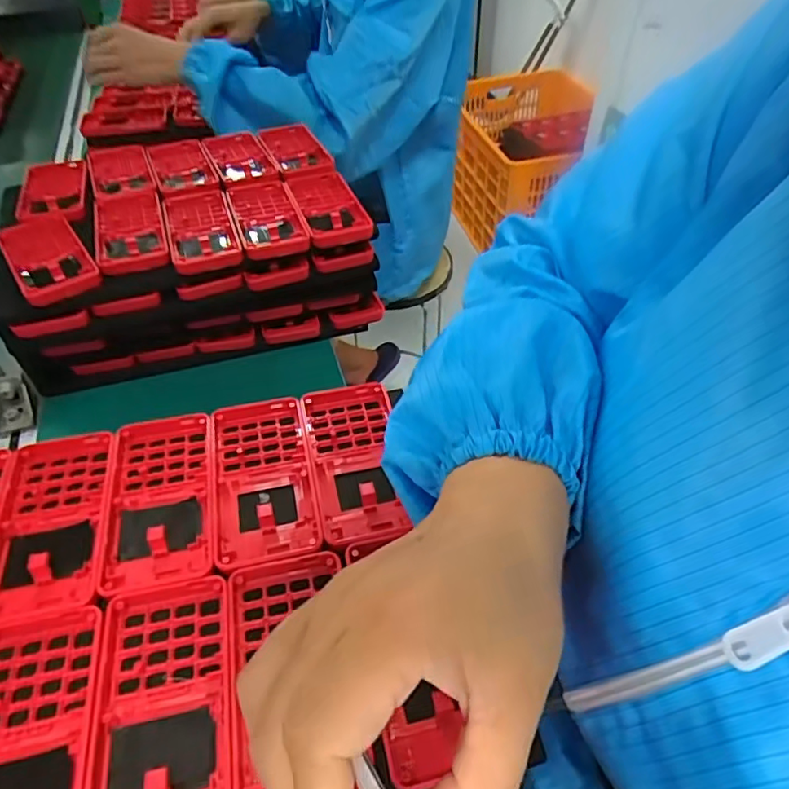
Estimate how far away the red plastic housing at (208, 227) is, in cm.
55.1
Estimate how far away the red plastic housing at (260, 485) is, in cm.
36.0
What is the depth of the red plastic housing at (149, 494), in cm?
35.0
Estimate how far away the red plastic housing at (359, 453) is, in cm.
37.3
